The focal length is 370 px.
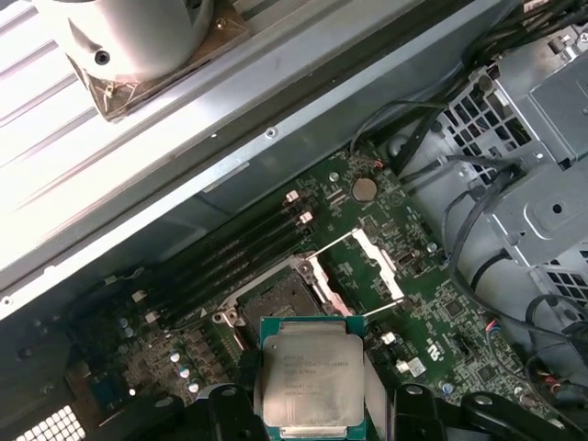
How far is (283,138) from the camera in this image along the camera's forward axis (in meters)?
0.164

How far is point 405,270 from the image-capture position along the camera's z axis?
11.93 inches

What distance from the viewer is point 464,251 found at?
1.035ft

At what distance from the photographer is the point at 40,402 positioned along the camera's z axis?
23.7 cm

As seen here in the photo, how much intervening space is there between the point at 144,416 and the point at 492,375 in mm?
291

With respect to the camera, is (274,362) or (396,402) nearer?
(396,402)

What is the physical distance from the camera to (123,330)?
11.73 inches

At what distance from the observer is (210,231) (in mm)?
309

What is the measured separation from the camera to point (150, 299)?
0.297 meters

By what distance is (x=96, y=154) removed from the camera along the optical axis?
341mm

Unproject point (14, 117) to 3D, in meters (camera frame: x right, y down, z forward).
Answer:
(-0.267, -0.103, 0.346)

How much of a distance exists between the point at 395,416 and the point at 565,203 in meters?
0.199

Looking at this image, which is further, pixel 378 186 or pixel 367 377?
pixel 378 186

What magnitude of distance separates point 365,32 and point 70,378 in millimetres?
386

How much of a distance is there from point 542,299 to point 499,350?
0.054 meters

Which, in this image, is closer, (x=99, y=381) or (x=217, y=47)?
(x=99, y=381)

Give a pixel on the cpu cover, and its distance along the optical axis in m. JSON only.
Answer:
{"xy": [371, 249], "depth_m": 0.258}

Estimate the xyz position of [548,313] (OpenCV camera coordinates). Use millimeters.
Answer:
(223, 77, 312)
